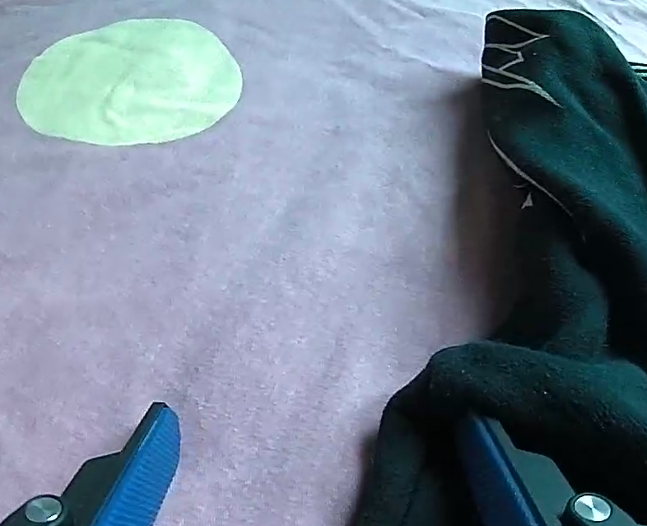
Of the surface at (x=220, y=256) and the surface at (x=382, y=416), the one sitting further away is the surface at (x=220, y=256).
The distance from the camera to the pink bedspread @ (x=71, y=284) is 0.131 m.
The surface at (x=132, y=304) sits 0.130 m from the camera.
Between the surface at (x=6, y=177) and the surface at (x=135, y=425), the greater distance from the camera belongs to the surface at (x=6, y=177).
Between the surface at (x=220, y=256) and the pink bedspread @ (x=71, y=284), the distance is 0.044 m.
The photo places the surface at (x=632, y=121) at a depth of 0.146 m.
